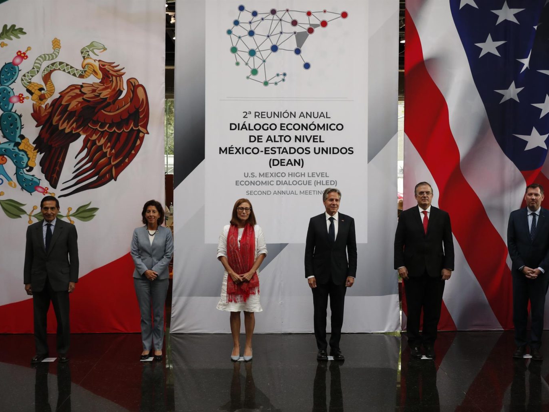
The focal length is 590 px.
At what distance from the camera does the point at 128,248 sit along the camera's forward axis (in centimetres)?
636

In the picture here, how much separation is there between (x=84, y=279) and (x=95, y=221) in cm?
64

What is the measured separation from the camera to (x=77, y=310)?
6387 mm

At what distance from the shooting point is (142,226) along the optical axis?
17.6ft

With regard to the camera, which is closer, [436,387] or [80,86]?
[436,387]

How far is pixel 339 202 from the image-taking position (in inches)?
216

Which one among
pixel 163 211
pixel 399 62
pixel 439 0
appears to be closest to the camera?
pixel 163 211

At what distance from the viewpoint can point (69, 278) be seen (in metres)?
5.33

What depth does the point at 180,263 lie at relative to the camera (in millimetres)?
6363

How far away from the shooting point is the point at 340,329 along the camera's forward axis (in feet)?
18.3

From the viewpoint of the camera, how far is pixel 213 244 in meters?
6.36

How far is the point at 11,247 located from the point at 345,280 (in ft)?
11.7

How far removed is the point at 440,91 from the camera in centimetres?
645

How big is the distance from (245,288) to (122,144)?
90.3 inches

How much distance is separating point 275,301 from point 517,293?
7.97ft

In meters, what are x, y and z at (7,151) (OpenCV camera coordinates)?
(-2.81, -0.57, 6.29)

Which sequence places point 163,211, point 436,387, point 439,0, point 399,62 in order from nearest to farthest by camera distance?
point 436,387
point 163,211
point 439,0
point 399,62

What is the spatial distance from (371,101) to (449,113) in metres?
0.87

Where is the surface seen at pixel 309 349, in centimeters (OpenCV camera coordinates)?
(34, 139, 578)

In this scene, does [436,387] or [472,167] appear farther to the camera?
[472,167]

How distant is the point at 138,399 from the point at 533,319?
3514 millimetres

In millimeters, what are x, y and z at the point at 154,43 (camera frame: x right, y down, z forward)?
(-1286, -1741, 6390)

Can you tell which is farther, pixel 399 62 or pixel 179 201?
pixel 399 62
